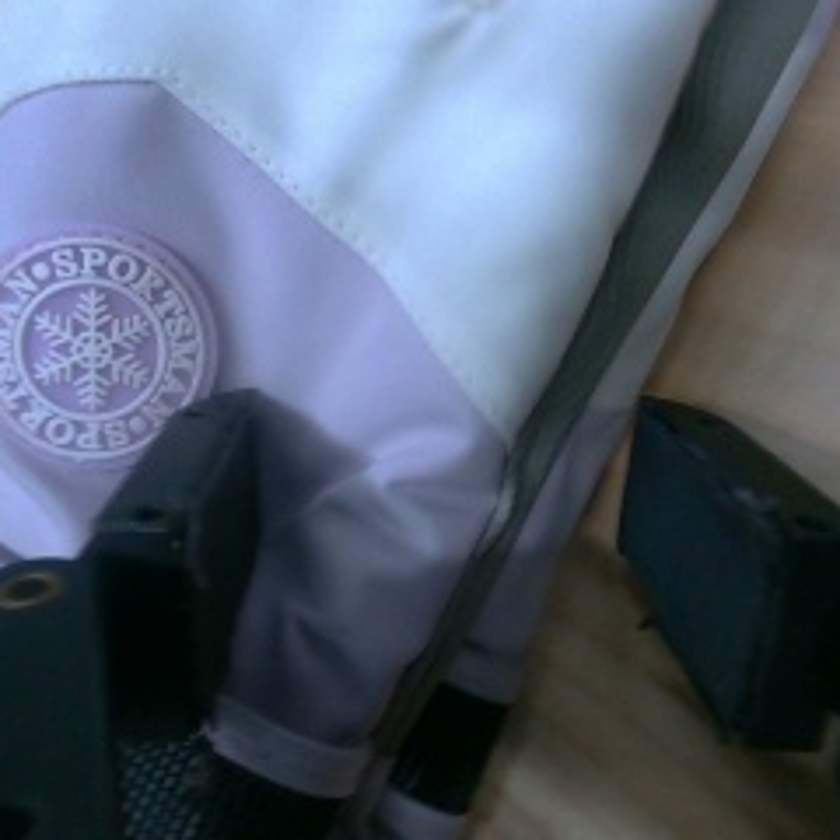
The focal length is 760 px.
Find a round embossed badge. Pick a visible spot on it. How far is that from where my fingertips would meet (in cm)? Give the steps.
Where the fingertips would meet: at (426, 463), depth ≈ 11.2 cm
Round embossed badge: at (92, 323), depth ≈ 9.9 cm
Forward = object depth − fingertip depth = 9.9 − 11.2 = -1.3 cm
Right of the fingertips ≈ -4.5 cm
Down from the fingertips ≈ -1.9 cm
Distance = √(forward² + right² + down²) = √((-1.3)² + (-4.5)² + (-1.9)²) = 5.1 cm
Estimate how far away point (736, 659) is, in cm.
7.3
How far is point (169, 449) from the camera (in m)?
0.088
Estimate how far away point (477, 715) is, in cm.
9.1
